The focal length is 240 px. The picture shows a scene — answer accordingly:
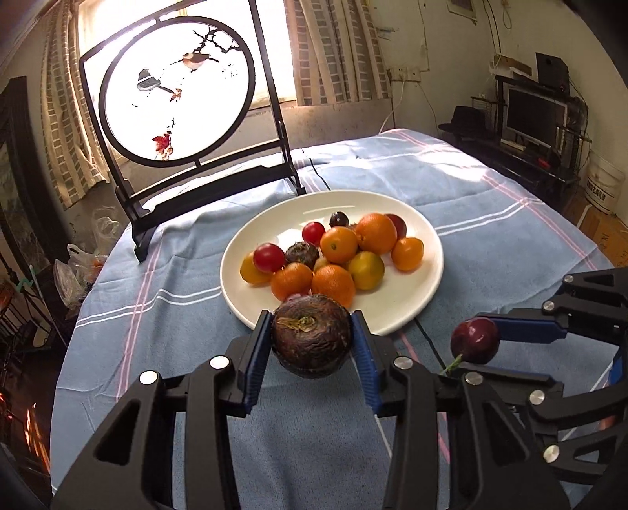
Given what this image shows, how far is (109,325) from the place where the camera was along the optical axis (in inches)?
10.20

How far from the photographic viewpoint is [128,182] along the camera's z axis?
381 millimetres

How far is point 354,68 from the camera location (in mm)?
760

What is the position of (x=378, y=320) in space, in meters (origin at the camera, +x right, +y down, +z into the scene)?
(0.063, 0.058, 0.212)

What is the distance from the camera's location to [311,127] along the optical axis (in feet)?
3.405

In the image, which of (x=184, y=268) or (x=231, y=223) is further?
(x=231, y=223)

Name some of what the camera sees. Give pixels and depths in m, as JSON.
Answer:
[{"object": "blue-clothed tabletop", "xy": [188, 314], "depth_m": 0.265}, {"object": "wrinkled brown fruit", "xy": [311, 336], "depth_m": 0.101}]

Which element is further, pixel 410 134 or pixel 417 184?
pixel 410 134

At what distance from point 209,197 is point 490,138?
125.3cm

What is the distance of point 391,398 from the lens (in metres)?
0.065

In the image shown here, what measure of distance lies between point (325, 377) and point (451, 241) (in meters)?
0.237

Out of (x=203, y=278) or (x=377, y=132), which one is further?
(x=377, y=132)

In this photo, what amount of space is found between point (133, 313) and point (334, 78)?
0.984m

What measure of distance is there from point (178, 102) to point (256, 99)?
0.733 m

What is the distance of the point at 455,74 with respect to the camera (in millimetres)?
898

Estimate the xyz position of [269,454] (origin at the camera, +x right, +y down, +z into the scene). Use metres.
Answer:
(-0.031, 0.149, 0.137)

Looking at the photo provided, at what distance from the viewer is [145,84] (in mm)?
262

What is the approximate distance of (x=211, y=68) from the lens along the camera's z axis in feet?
0.982
